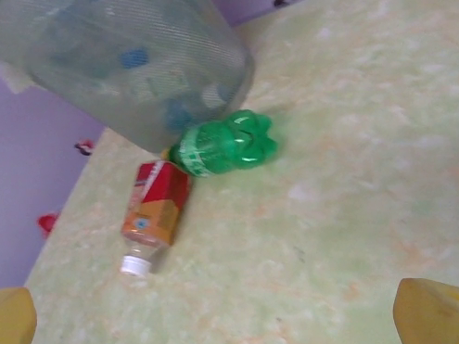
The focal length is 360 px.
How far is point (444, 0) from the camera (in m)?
0.355
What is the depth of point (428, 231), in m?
0.258
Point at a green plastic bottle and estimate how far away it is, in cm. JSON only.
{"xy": [215, 147], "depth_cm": 38.1}
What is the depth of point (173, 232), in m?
0.434
